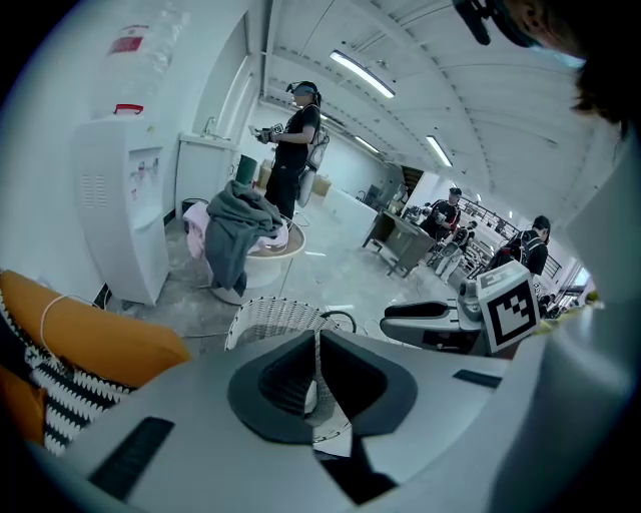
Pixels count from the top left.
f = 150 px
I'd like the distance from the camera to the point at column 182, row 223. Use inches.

Its depth is about 45.2 inches.

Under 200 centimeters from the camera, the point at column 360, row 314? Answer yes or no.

yes

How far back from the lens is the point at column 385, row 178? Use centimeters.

544.1 centimeters.

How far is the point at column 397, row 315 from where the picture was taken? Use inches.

7.8 inches from the camera.

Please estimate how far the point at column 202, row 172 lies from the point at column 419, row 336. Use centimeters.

Around 168.3 centimeters.

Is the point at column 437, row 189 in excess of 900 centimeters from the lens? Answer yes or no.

no

